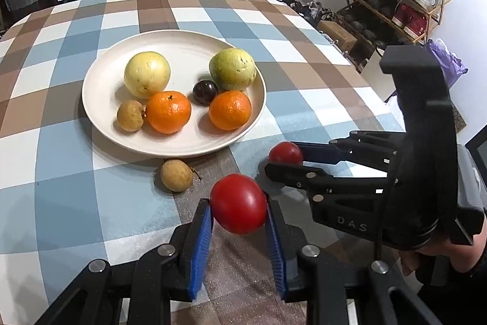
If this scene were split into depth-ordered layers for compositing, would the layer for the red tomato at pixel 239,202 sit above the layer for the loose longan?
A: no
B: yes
B: yes
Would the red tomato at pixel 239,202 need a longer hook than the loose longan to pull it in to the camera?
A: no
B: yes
A: no
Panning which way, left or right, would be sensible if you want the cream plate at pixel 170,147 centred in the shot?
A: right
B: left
B: left
